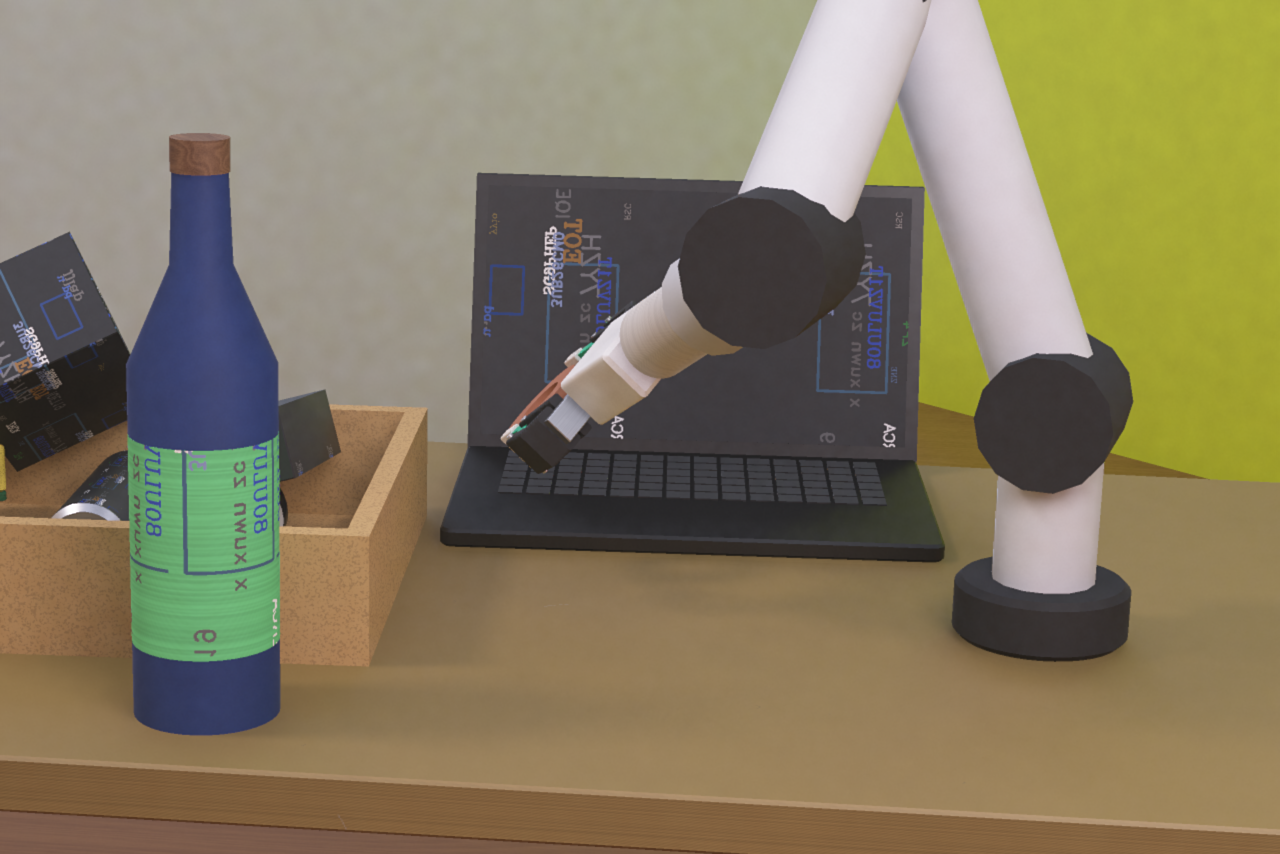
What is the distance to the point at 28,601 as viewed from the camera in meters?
1.38

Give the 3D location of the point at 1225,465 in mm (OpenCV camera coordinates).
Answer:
(1099, 72, 4700)

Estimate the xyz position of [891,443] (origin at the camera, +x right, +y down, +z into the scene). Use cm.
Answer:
(18.2, 1.2, 181.1)

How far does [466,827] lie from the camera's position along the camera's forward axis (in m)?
1.23

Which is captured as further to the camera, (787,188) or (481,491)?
(481,491)

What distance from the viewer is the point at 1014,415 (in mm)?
1404

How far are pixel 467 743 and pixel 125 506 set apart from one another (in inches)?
13.30

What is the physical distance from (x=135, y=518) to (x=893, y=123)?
4094mm

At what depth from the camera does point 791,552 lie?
1605mm

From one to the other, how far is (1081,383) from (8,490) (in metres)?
0.72

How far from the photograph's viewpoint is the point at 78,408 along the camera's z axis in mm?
1567

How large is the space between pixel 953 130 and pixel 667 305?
0.19 m

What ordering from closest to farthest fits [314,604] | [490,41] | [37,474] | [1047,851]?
[1047,851] < [314,604] < [37,474] < [490,41]

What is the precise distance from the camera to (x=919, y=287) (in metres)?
1.81

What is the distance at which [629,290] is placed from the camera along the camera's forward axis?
1816 millimetres

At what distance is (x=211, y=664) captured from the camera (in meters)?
1.27

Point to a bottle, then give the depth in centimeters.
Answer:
[203,475], 124.4 centimeters

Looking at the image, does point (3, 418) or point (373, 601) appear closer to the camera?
point (373, 601)
